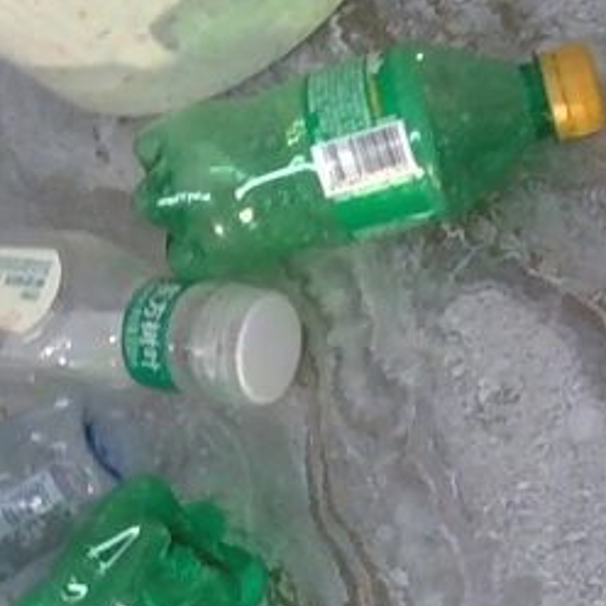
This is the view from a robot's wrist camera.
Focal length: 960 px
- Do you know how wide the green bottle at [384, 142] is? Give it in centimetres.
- About 5.6 centimetres across.
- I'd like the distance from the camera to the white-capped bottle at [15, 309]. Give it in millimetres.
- Approximately 328 millimetres.
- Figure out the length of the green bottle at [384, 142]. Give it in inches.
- Looks like 6.3 inches.
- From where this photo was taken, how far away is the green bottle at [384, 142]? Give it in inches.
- About 11.8 inches.
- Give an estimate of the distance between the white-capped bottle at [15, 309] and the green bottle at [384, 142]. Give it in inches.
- About 5.6 inches, straight-line.
